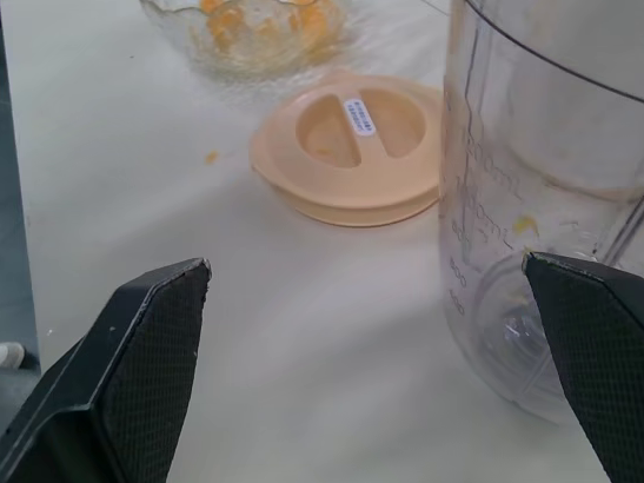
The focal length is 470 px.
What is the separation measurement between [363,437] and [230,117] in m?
0.256

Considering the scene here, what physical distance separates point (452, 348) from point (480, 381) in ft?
0.063

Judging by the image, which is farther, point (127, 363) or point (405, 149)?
point (405, 149)

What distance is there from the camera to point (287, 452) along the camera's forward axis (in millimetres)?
192

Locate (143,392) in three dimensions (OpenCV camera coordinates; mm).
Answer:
(-26, 22, 67)

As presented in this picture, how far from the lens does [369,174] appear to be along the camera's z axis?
0.274 meters

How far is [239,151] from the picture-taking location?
0.328 meters

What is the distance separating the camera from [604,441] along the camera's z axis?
0.073 metres

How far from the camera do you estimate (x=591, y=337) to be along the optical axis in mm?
76

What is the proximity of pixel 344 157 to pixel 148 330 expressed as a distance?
23.6 centimetres

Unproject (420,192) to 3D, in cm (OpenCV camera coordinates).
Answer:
(5.8, -2.8, 26.9)

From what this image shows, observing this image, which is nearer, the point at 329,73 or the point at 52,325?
the point at 52,325

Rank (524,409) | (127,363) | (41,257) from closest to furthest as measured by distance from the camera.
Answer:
(127,363)
(524,409)
(41,257)

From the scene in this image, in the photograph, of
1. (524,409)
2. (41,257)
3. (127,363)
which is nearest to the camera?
(127,363)

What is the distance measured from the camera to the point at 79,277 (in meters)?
0.272

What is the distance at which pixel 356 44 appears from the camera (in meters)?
0.407

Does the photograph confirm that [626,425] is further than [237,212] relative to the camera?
No

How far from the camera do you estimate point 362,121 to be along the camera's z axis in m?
0.296

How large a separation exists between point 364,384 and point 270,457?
5.0 centimetres

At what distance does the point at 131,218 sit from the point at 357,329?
0.166 m

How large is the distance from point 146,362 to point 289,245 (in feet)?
0.657

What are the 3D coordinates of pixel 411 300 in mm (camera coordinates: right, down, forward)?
(45, 30, 234)

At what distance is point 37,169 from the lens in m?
0.342
